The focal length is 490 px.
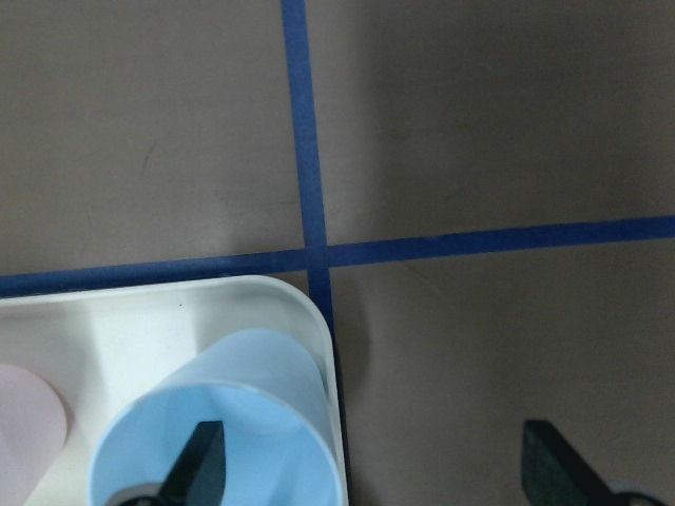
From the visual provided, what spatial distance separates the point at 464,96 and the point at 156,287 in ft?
0.519

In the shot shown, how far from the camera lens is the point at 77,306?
22.2cm

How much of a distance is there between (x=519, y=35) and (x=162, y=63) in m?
0.150

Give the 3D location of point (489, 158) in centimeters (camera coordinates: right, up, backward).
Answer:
(6.5, 4.2, -21.2)

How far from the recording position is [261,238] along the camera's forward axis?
21.9 centimetres

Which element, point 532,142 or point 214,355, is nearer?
point 214,355

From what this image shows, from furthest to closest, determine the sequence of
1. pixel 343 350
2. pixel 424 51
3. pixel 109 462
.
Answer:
1. pixel 343 350
2. pixel 424 51
3. pixel 109 462

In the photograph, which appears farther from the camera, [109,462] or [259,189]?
[259,189]

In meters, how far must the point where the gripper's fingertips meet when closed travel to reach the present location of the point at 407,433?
0.081

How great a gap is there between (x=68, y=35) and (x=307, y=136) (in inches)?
4.28

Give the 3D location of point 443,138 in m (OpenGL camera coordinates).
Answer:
(0.045, 0.050, -0.211)

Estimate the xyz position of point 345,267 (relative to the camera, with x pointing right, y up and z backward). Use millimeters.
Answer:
(2, -6, -221)

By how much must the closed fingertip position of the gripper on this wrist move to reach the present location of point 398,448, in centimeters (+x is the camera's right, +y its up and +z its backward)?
(1.5, -3.6, -7.5)

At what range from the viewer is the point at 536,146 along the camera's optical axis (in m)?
0.211

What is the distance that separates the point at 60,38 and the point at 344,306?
0.548 ft

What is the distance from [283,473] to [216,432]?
79 mm

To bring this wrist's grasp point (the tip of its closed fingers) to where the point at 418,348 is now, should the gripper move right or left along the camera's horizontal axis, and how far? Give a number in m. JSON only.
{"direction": "right", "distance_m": 0.024}

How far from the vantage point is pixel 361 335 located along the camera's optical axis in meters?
0.226

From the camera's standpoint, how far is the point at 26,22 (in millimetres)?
204

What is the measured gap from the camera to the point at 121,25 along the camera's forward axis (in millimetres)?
205

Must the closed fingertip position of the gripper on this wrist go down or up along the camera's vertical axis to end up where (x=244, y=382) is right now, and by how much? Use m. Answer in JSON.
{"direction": "up", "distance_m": 0.019}

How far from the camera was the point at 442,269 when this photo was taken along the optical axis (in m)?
0.220

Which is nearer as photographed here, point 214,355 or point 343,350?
point 214,355

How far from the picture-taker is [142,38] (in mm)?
205

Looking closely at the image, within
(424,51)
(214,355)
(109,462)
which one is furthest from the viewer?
(424,51)

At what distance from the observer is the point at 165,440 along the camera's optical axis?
187mm

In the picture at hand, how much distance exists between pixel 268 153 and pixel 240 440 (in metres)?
0.130
